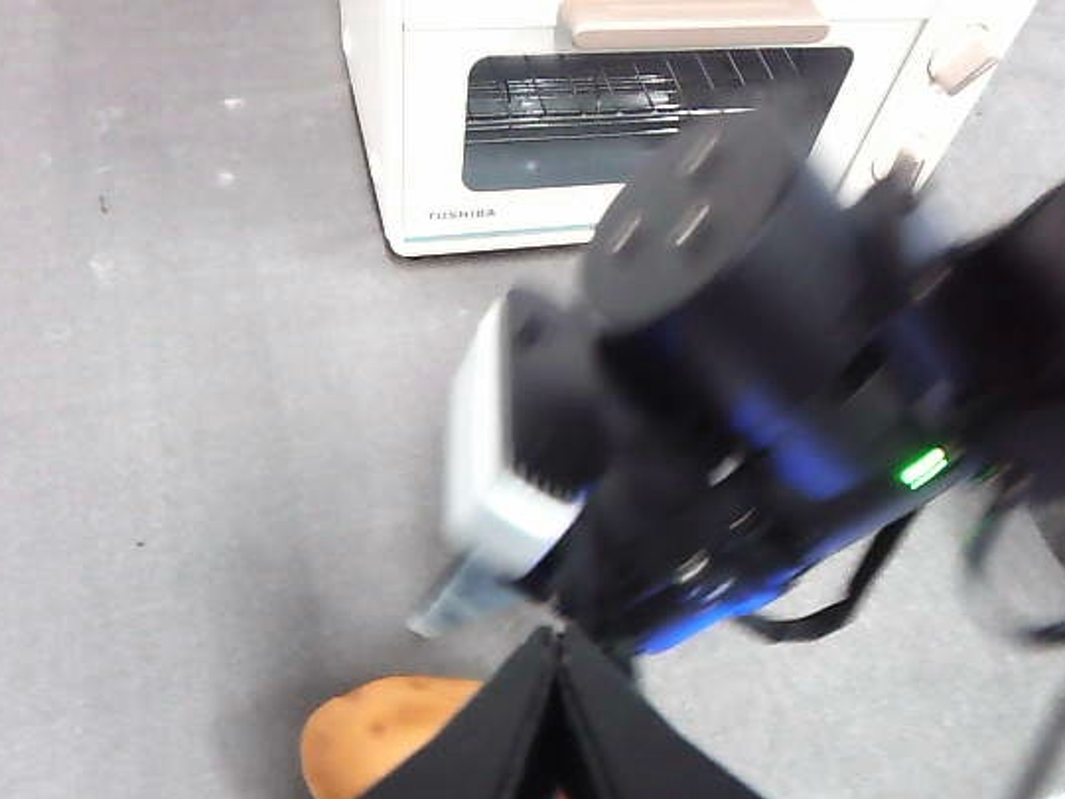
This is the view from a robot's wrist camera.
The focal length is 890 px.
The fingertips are 0.313 m off the table.
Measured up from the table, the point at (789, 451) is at 0.254 m.
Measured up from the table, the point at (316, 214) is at 0.000 m.
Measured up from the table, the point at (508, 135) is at 0.105 m.
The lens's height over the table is 0.432 m.
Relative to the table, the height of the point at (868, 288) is 0.291 m.
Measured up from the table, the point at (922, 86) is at 0.130 m.
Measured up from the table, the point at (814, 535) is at 0.229 m.
